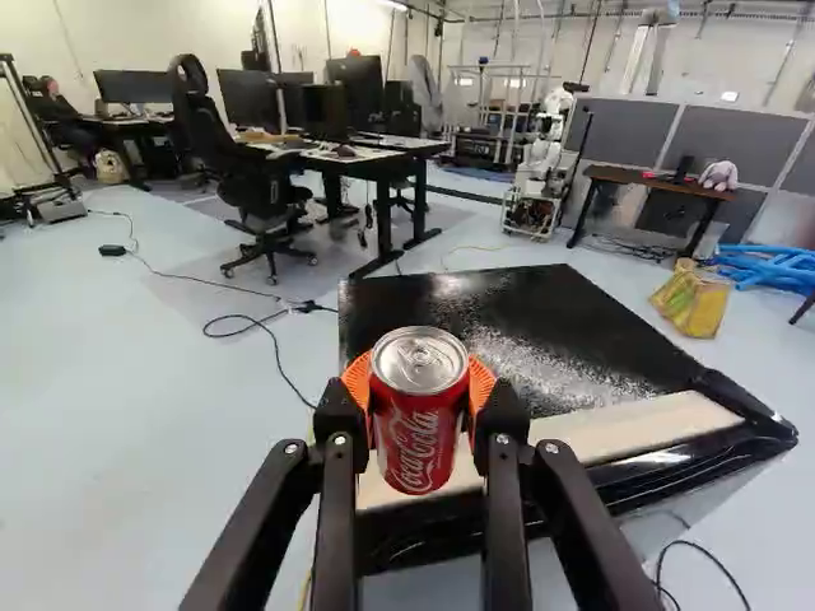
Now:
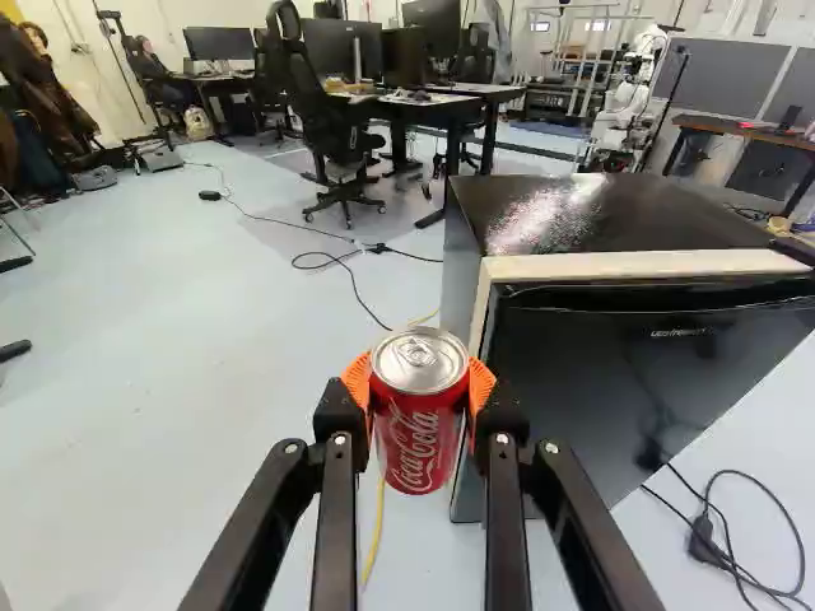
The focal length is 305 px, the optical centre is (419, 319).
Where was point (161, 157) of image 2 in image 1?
[60, 206]
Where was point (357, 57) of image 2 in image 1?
[281, 108]
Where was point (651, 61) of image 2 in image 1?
[560, 121]
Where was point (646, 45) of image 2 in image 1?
[555, 106]
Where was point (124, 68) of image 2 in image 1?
[23, 110]
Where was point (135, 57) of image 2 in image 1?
[37, 99]
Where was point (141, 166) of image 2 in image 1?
[36, 217]
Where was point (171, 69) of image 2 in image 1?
[80, 111]
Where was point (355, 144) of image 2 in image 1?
[277, 198]
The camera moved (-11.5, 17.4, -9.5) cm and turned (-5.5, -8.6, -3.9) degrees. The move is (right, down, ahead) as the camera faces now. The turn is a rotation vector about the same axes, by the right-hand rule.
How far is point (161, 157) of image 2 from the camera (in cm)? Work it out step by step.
Match in image 1: (60, 206)
Lens distortion: too large to triangulate
Depth: about 333.9 cm
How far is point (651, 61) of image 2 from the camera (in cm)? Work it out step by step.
Match in image 1: (560, 121)
Lens distortion: too large to triangulate
Depth: about 207.2 cm
